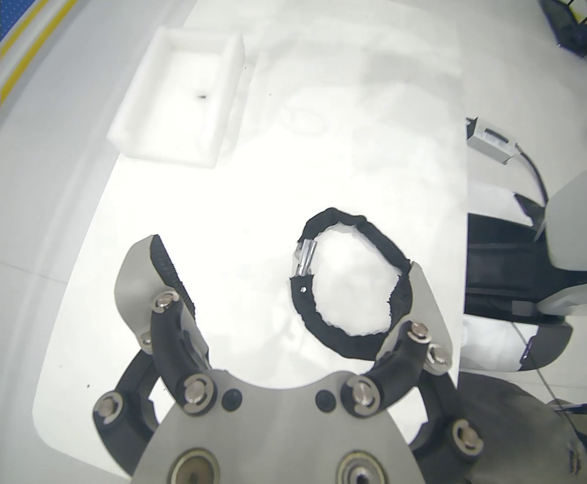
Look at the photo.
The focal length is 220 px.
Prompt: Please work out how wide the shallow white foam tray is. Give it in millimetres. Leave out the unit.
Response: 170

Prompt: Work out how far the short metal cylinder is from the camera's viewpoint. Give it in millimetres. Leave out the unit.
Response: 295

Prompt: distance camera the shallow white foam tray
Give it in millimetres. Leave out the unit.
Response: 372

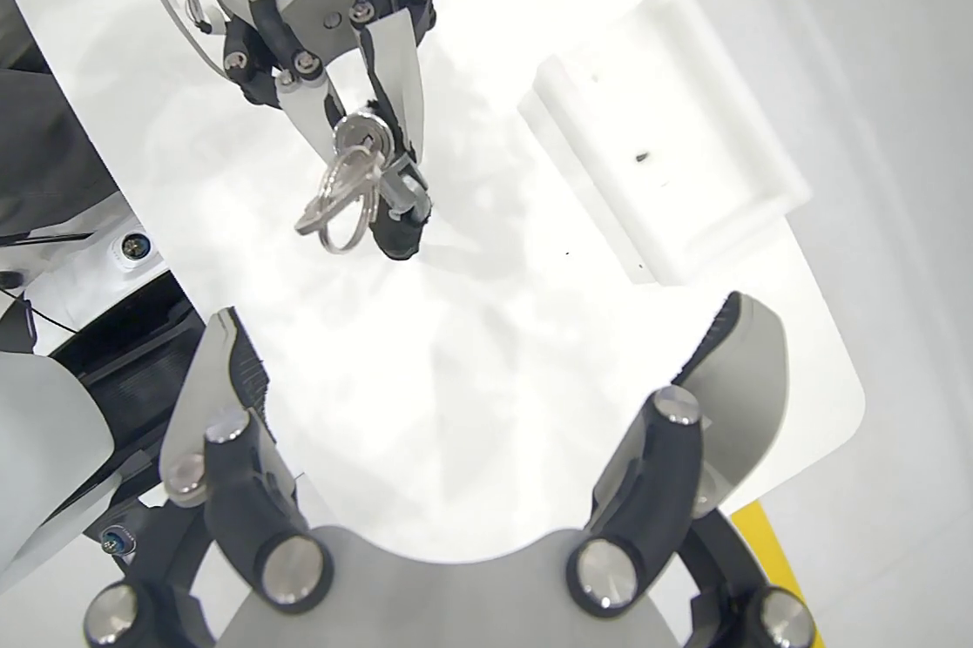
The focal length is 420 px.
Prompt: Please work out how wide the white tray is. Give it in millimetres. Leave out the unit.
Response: 199

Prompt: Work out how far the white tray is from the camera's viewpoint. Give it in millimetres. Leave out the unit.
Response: 418

